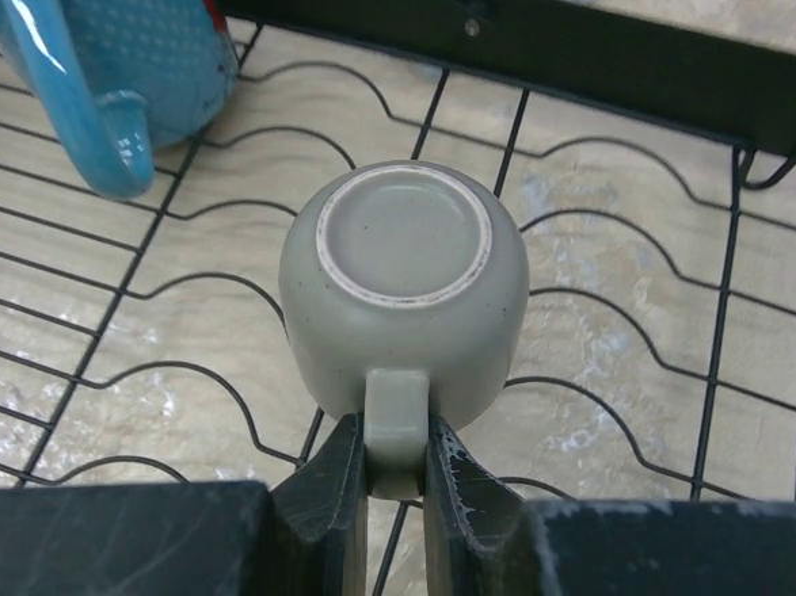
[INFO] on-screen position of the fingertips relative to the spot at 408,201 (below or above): below
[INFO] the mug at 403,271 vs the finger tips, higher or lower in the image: higher
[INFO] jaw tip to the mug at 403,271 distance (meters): 0.04
